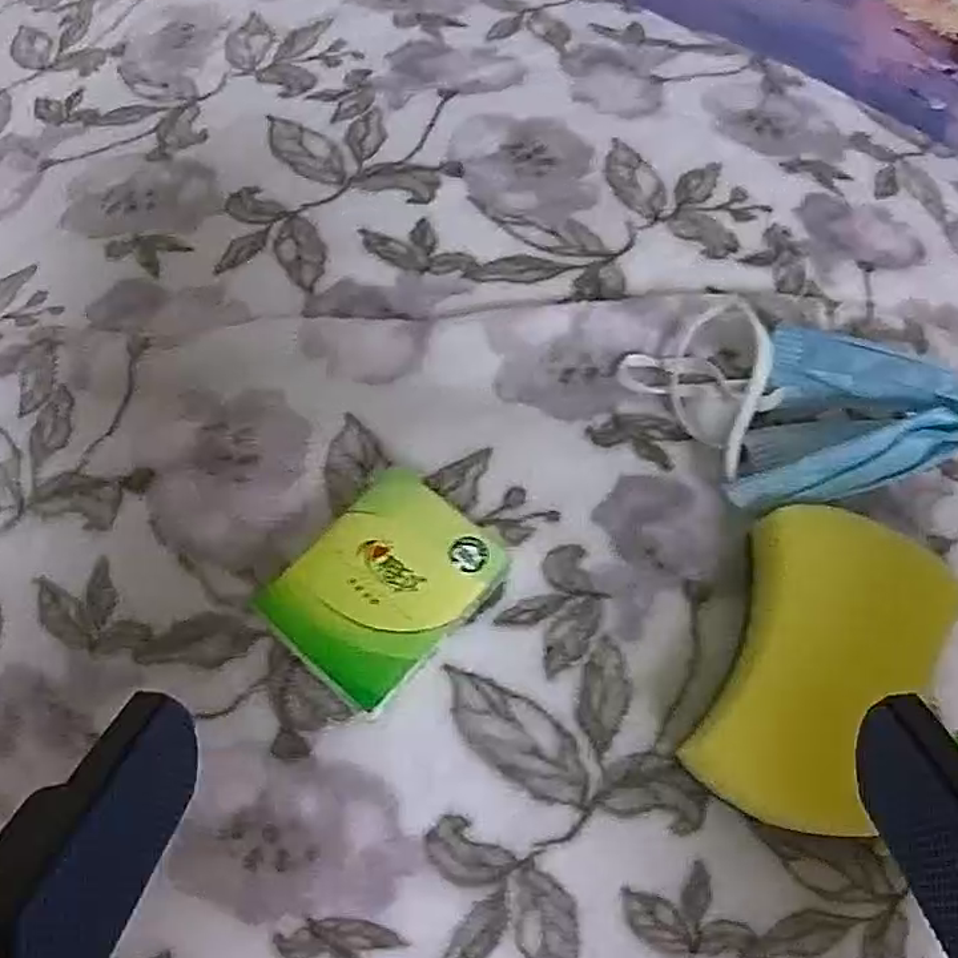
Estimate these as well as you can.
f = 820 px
(1) For a robot that picked up the floral cloth at (100, 304), which way would it carry it to reach the yellow sponge, left or right in the frame?
Solution: right
(2) Measured against the yellow sponge, does the small green tissue pack sit left or right in the frame?
Solution: left
(3) Find the blue face mask in the image. Is the floral cloth at (100, 304) to the right or left of it?
Solution: left
(4) Would the small green tissue pack be too wide for fingers opened to 40 mm? Reply YES or NO.
Solution: YES
(5) Down or up in the picture: which way must the yellow sponge go to end up at the floral cloth at (100, 304)?
Solution: up
(6) The small green tissue pack doesn't move. Which direction in the frame, up or down, does the blue face mask have to travel to reach it?
Solution: down
